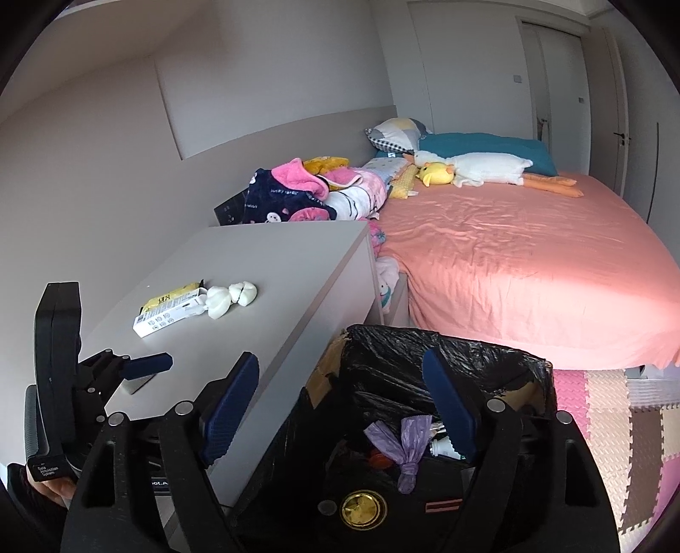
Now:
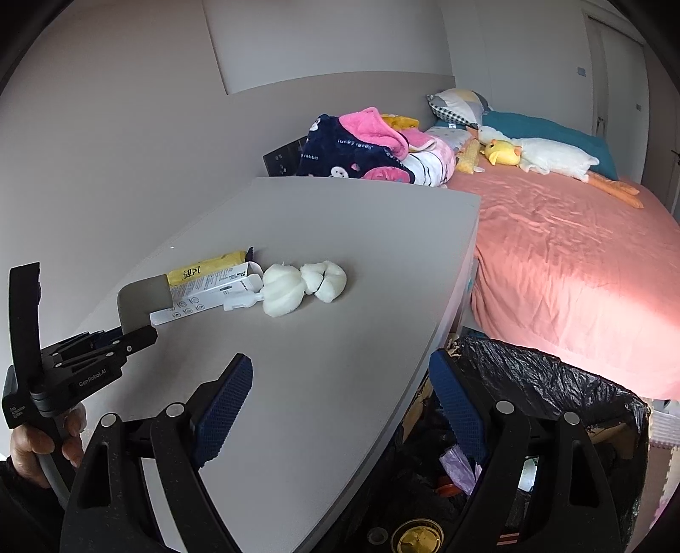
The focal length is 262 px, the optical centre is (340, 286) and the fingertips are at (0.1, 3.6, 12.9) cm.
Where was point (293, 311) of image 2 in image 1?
[225, 313]
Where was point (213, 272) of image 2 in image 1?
[178, 296]
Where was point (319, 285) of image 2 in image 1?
[239, 296]
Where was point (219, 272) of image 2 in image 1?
[181, 296]
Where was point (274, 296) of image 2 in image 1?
[213, 305]
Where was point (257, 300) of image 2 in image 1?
[204, 310]
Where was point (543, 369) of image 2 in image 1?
[423, 342]
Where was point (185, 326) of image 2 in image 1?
[162, 334]
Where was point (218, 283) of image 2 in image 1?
[181, 302]
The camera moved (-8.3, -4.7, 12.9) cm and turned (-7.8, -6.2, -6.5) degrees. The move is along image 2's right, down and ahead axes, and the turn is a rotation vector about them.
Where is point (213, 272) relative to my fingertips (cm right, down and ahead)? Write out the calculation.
Match in image 1: (178, 296)
Lens distortion: large, but it mostly cancels out here
Corrected for the turn = (178, 296) rotated by (7.8, 6.2, 6.5) degrees = (216, 245)
Shift in y = 245 - 272 = -27 px
Pixels from centre = 245 - 286 = -41 px
Depth = (focal length * move down - pixels from centre * move ahead) / shift = (262 * (-4.7) - (-41) * 12.9) / (-27) = (-1231.4 - (-528.9)) / (-27) = -702.5 / (-27) = 26.0 cm
Right of the camera: about -13.7 cm
Down from the camera: about -1.5 cm
From the fingertips = (right, down, depth) - fingertips = (-13.7, -1.5, 26.0) - (0.1, 3.6, 12.9) = (-13.8, -5.1, 13.1) cm
If I closed now, would that point be between the fingertips? no
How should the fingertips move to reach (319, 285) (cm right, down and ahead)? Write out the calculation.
Match in image 1: (239, 296)
Lens distortion: too large to triangulate
Estimated depth: about 22.5 cm
Right of the camera = (x - centre x) * depth / focal length = (319 - 340) * 22.5 / 262 = -1.8 cm
Down from the camera = (y - centre y) * depth / focal length = (285 - 286) * 22.5 / 262 = -0.1 cm
From the fingertips = (right, down, depth) - fingertips = (-1.8, -0.1, 22.5) - (0.1, 3.6, 12.9) = (-1.9, -3.7, 9.6) cm
If I closed now, would that point be between the fingertips? no
